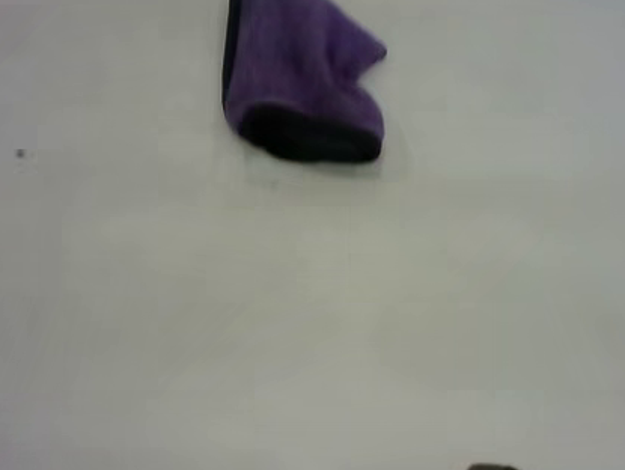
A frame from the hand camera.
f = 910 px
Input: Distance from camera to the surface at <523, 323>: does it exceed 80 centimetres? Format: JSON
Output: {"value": false}
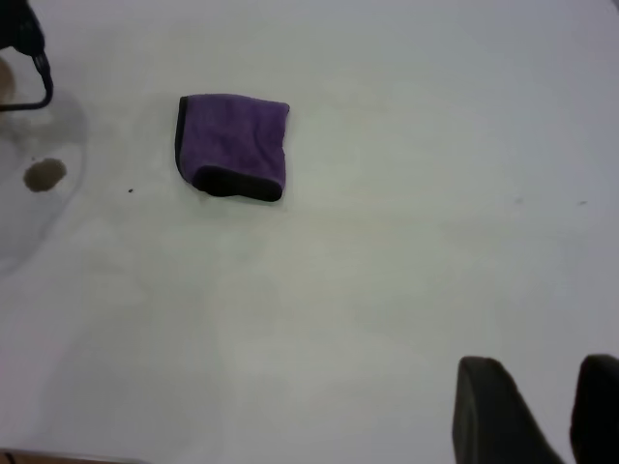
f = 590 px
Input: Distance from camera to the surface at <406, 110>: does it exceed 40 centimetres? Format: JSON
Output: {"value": true}
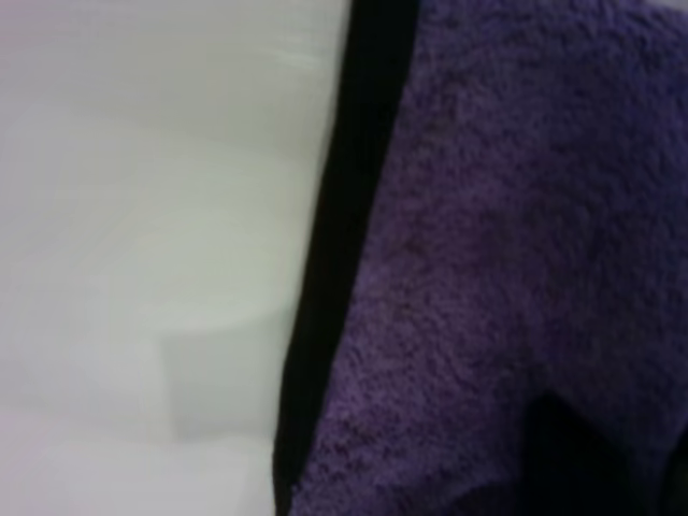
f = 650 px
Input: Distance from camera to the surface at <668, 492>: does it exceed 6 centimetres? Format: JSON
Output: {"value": true}
